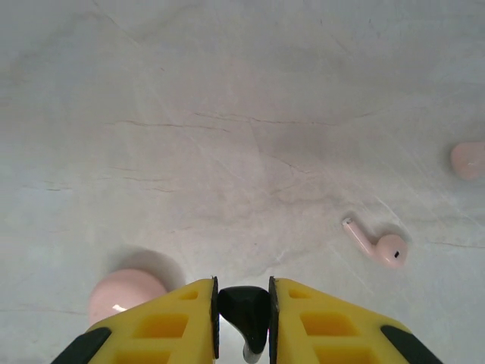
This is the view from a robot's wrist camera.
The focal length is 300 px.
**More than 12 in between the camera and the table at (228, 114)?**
no

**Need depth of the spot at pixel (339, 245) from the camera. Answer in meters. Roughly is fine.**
~0.15 m

